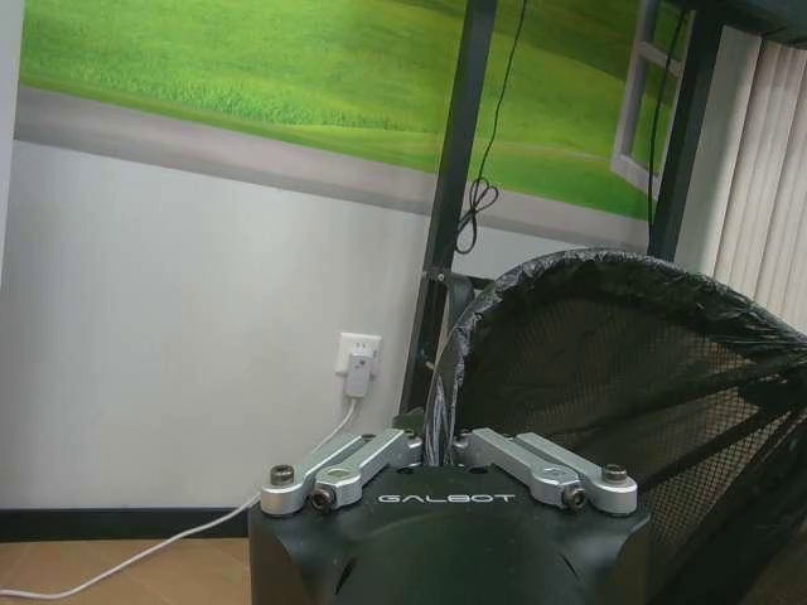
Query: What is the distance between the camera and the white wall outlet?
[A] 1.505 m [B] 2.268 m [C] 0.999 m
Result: [C]
